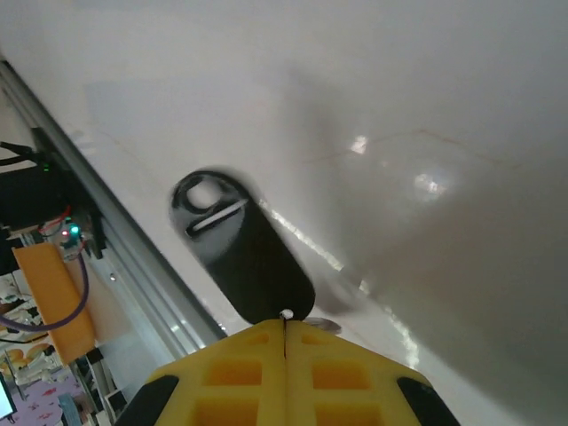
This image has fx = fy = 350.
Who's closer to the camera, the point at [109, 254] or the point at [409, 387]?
The point at [409, 387]
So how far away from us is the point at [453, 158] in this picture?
0.070 metres
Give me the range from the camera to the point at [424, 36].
0.067 metres
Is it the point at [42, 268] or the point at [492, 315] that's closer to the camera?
The point at [492, 315]
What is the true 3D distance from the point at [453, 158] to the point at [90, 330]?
0.735 metres
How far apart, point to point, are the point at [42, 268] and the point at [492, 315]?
0.767 metres
